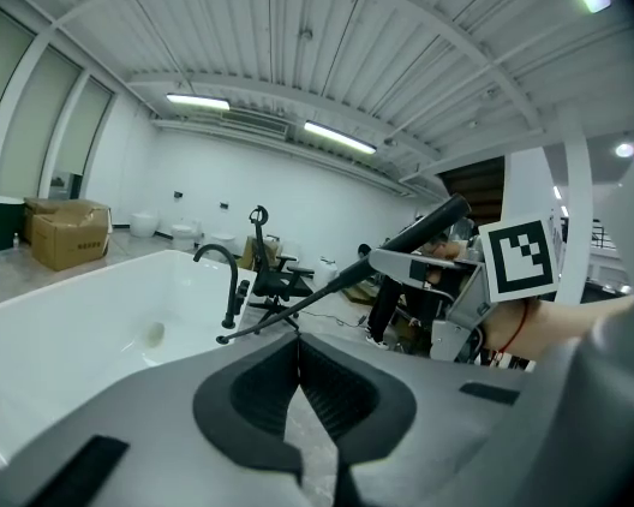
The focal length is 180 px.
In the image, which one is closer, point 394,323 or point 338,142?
point 394,323

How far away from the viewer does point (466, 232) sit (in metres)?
2.543

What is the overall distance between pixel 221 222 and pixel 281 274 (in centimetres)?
247.5

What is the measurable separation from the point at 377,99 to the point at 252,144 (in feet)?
8.735

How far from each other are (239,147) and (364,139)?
262.0cm

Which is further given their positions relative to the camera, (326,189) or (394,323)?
(326,189)

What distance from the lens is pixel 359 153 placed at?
136.21 inches

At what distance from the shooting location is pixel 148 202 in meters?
3.071

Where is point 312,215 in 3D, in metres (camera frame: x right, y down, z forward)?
(-0.087, -0.833, 3.928)

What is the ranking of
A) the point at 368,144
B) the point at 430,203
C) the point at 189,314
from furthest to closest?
1. the point at 430,203
2. the point at 368,144
3. the point at 189,314

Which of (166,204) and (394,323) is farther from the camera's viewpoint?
(166,204)

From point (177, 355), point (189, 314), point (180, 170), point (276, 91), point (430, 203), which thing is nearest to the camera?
point (177, 355)

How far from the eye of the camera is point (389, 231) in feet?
14.306

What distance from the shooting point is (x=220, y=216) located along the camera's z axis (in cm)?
352.2

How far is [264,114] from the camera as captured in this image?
2516 mm

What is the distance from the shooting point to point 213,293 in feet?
3.948

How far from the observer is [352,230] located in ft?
13.634

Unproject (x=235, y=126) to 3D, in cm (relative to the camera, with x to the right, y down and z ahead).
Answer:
(-152.7, -246.4, 283.6)

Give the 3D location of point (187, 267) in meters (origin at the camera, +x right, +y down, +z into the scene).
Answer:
(-0.967, 0.114, 1.170)

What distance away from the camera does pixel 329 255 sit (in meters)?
4.130

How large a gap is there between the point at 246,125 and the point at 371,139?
236.2 cm

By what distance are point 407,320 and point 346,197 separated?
9.261ft

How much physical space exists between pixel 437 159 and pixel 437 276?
346.3 cm
